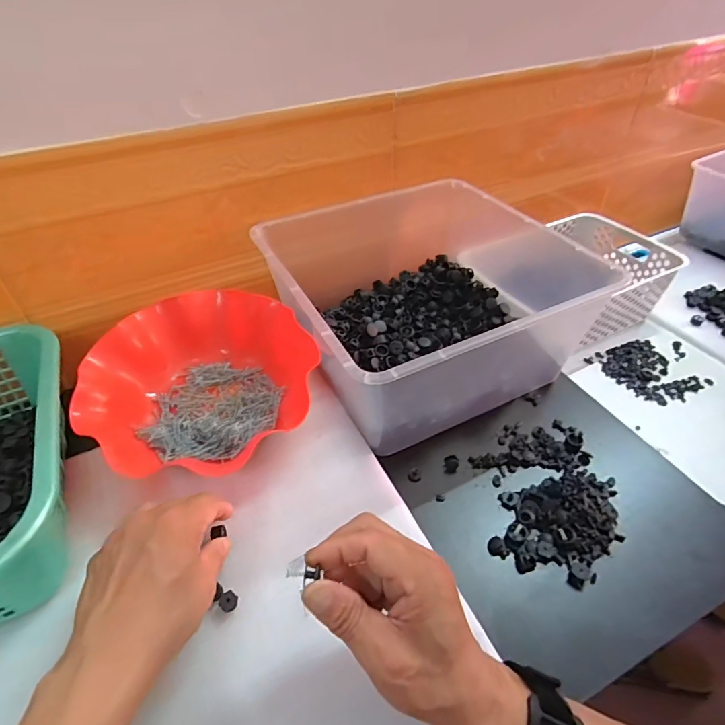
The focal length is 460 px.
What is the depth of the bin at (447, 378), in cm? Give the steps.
Edges: (342, 405), (627, 277)
Physical size ≈ 36.1 cm
Apparent size = √((627 − 342)² + (405 − 277)²) = 312 px
Distance from the camera = focal length × physical size ÷ apparent size = 460 × 36.1 ÷ 312 = 53.2 cm
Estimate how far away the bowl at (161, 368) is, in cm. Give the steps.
Edges: (71, 398), (310, 398)
Physical size ≈ 24.8 cm
Apparent size = 310 − 71 = 239 px
Distance from the camera = focal length × physical size ÷ apparent size = 460 × 24.8 ÷ 239 = 47.7 cm
